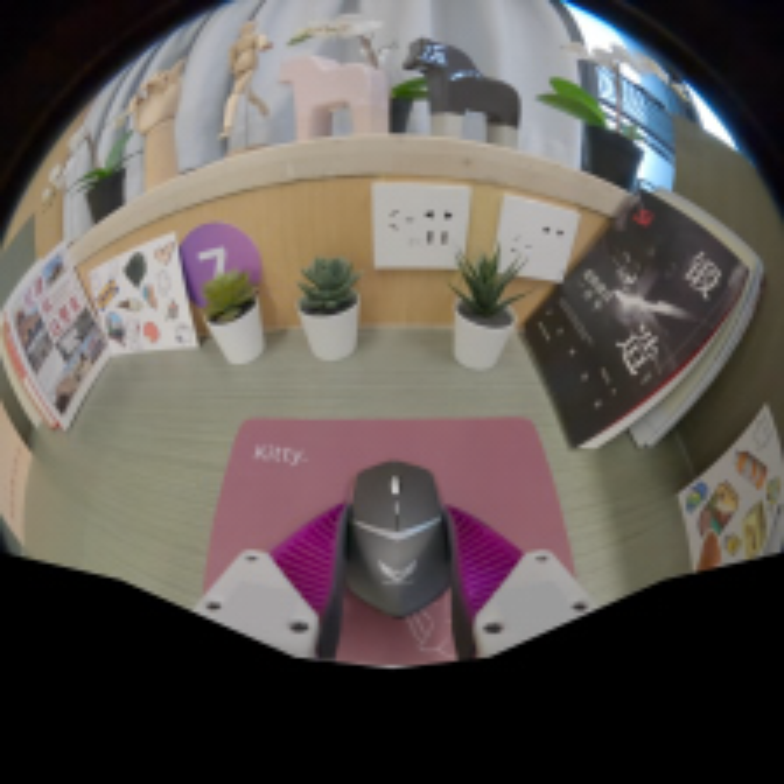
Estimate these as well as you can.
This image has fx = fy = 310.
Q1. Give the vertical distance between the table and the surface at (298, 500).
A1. 0.0 centimetres

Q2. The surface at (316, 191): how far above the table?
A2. 15.9 centimetres

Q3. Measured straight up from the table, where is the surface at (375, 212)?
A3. 13.5 centimetres

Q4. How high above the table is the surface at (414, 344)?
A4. 0.0 centimetres

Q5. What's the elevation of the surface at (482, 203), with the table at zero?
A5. 15.0 centimetres

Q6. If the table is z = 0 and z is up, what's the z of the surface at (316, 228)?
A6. 12.1 centimetres

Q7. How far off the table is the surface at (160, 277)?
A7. 10.0 centimetres

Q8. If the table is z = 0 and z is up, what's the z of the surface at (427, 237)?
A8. 11.1 centimetres

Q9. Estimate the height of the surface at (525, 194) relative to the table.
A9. 16.7 centimetres

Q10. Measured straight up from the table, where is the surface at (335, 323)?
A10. 4.8 centimetres

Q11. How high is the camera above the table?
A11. 20.7 centimetres

